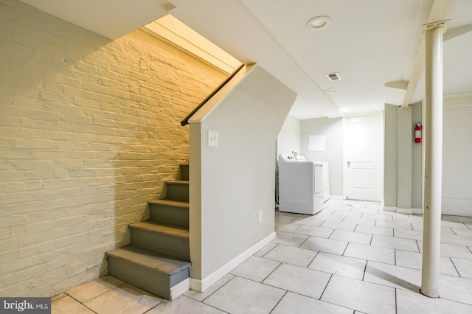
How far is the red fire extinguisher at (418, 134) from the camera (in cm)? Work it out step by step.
Edges: (418, 123), (417, 143)
Physical size ~ 38.0 cm
Size in pixels = sqrt((418 - 417)**2 + (143 - 123)**2) = 20 px
Focal length ~ 240 px
Distance = focal length * physical size / size in pixels = 240 * 38.0 / 20 = 456.0 cm
